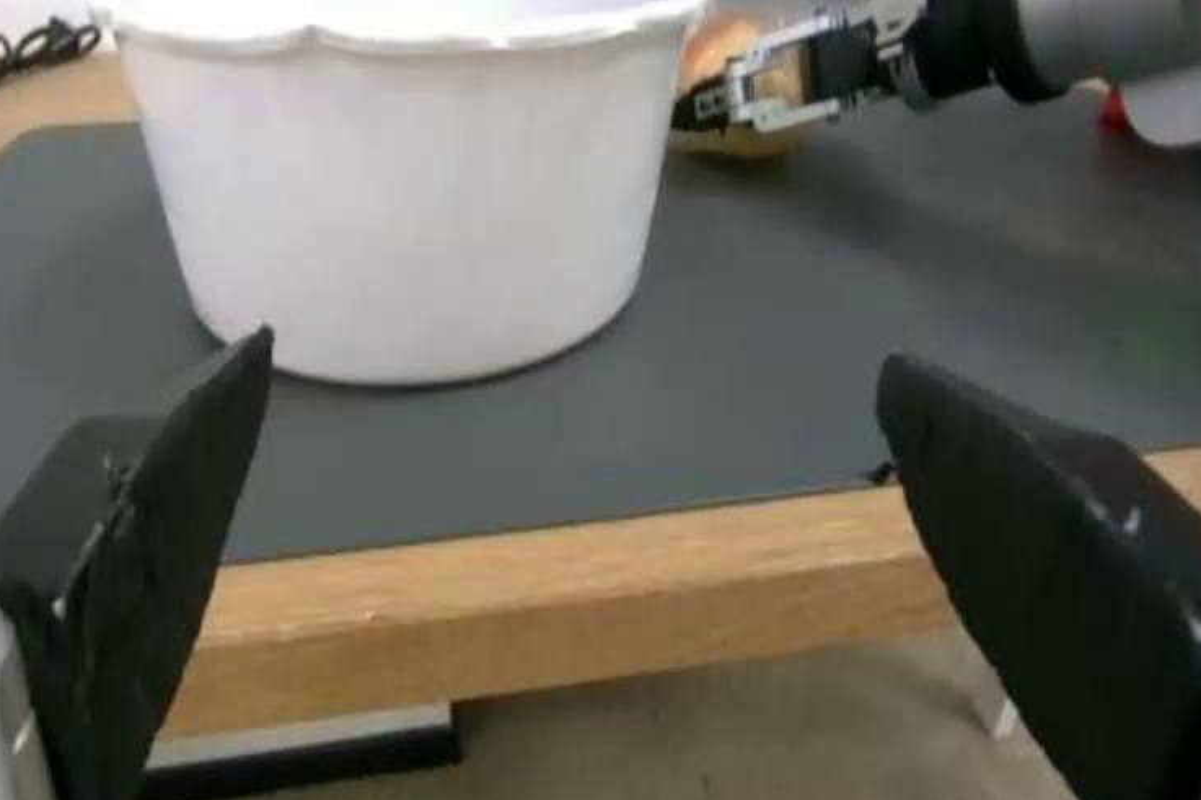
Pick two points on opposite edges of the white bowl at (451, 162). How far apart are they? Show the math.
Physical size ≈ 17.5 cm
Edges: (154, 167), (661, 160)
Size in pixels = √((661 − 154)² + (167 − 160)²) = 507 px
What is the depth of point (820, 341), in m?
0.302
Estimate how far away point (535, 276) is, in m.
0.263
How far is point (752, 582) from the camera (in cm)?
21.8
